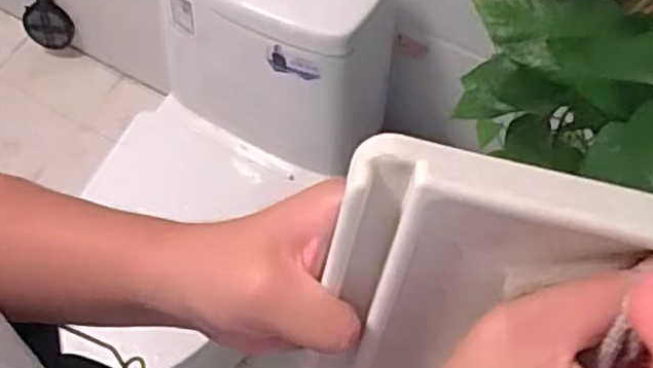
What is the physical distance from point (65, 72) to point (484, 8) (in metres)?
1.64

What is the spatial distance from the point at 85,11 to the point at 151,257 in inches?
64.10

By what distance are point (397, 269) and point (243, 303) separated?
0.194ft

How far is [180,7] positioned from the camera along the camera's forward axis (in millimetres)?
1103

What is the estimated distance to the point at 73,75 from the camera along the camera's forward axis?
75.69 inches

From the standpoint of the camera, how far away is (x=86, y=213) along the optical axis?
345 mm

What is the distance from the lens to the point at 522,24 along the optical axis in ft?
1.71

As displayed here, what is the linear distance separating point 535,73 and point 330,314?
319 millimetres

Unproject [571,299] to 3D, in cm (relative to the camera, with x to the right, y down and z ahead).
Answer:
(7.8, 3.8, 23.4)

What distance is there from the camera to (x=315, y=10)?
39.89 inches

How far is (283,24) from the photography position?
1008 millimetres

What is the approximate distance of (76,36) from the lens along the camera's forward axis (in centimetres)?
185.8

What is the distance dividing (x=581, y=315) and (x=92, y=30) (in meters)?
1.79

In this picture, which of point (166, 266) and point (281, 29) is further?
point (281, 29)

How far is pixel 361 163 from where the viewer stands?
24.8cm

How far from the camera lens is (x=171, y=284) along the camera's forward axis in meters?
0.29

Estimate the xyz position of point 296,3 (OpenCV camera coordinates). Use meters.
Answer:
(-0.045, -0.253, 1.022)

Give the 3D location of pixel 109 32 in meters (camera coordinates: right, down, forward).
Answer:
(-0.563, -0.391, 1.819)
